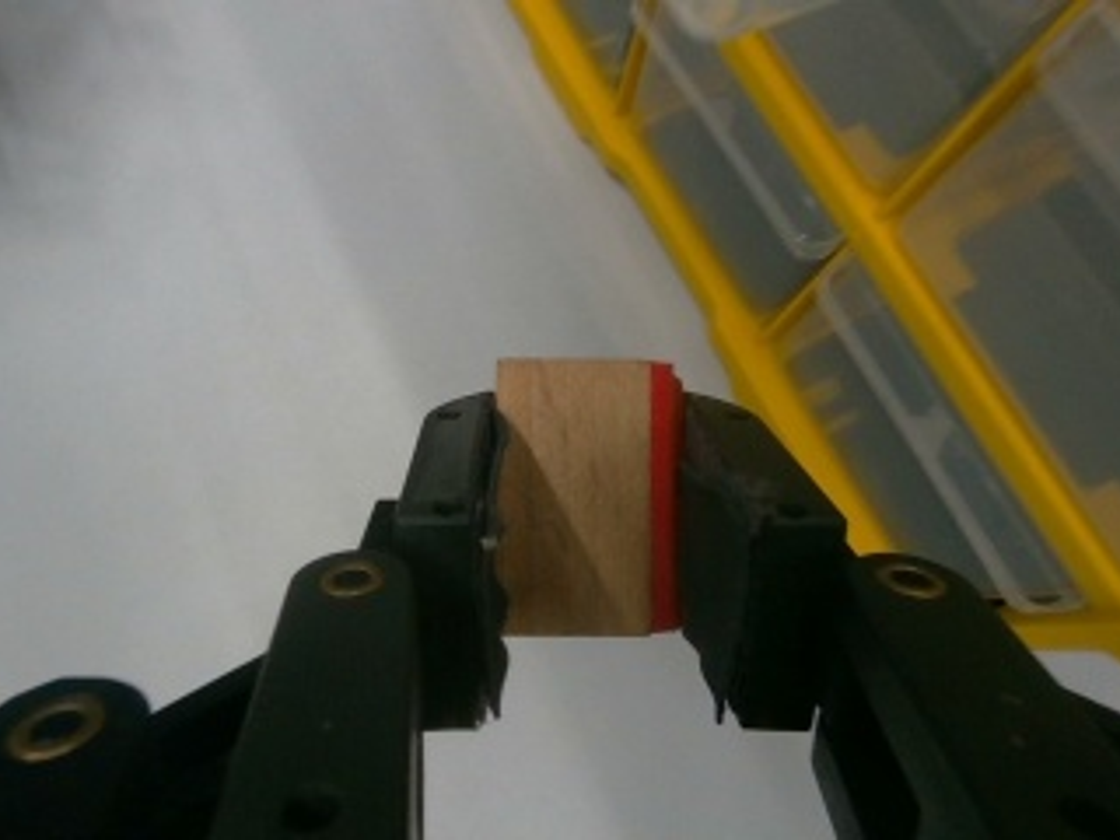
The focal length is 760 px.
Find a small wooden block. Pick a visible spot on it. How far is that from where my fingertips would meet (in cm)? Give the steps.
Where the fingertips would meet: pixel (570, 463), depth ≈ 11.2 cm
Small wooden block: pixel (575, 404), depth ≈ 9.6 cm
Ahead = object depth - fingertip depth = 9.6 - 11.2 = -1.6 cm
Right of the fingertips ≈ -0.1 cm
Down from the fingertips ≈ -0.8 cm
Distance = √(ahead² + right² + down²) = √((-1.6)² + (-0.1)² + (-0.8)²) = 1.8 cm
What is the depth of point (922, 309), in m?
0.21
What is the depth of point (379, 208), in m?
0.35
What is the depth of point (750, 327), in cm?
31.0
